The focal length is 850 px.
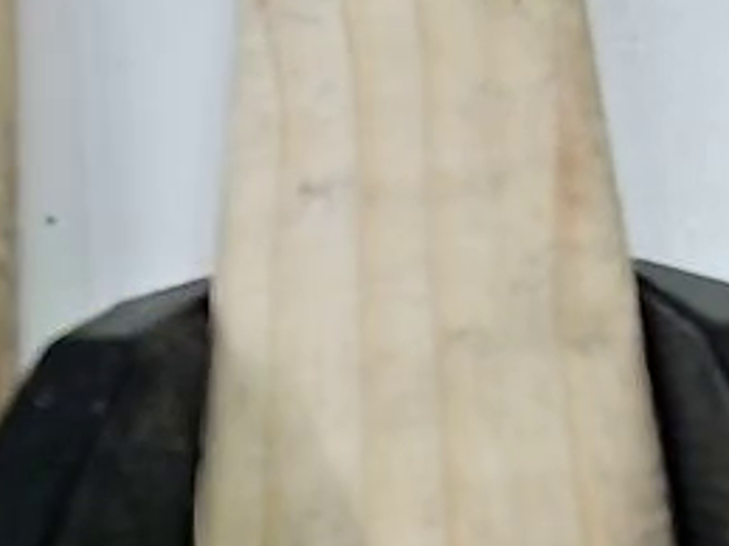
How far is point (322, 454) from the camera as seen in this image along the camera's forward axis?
76 millimetres

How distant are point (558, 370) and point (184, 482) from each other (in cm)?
3.5

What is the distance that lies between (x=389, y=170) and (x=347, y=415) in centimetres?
2.6

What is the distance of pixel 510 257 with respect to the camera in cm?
8.2

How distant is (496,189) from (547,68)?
0.052ft

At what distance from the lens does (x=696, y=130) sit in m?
0.107

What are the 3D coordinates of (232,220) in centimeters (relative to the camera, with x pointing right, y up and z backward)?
(-1.4, 0.6, -9.1)

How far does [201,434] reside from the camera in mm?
81

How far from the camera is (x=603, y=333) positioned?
0.253 feet

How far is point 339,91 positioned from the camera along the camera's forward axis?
3.63 inches

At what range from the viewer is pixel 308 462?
0.076 metres

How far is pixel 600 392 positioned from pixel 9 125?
0.299 ft

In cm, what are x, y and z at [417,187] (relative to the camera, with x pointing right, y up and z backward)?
(0.6, 0.9, -8.6)

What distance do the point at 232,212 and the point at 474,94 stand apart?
0.095 ft

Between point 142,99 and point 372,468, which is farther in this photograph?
point 142,99

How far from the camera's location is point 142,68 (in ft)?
0.411

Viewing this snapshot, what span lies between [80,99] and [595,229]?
80 millimetres

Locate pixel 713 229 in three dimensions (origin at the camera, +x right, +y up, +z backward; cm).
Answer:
(4.2, 0.5, -10.2)

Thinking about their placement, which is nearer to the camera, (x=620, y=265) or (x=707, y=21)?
(x=620, y=265)

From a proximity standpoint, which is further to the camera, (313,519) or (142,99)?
(142,99)

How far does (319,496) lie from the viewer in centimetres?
7.5
